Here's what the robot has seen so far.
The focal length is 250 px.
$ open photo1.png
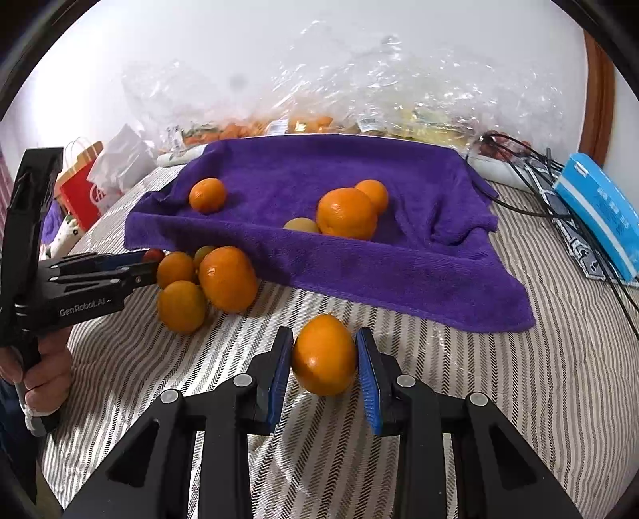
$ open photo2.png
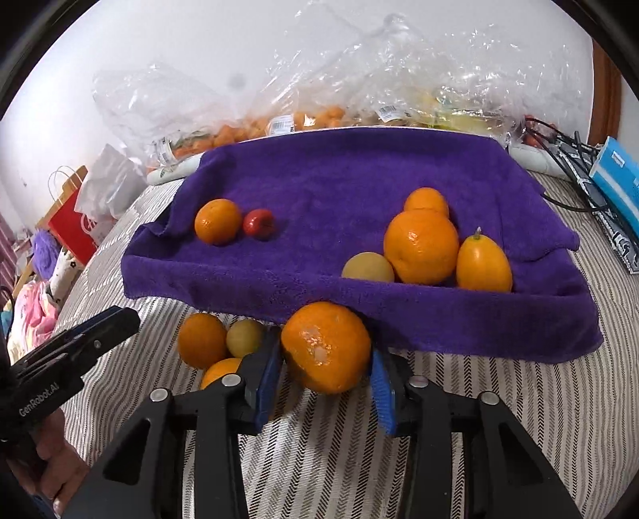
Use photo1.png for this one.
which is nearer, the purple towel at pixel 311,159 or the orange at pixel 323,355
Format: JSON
{"estimate": "orange"}

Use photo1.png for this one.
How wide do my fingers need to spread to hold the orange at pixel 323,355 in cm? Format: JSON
{"estimate_cm": 2.8}

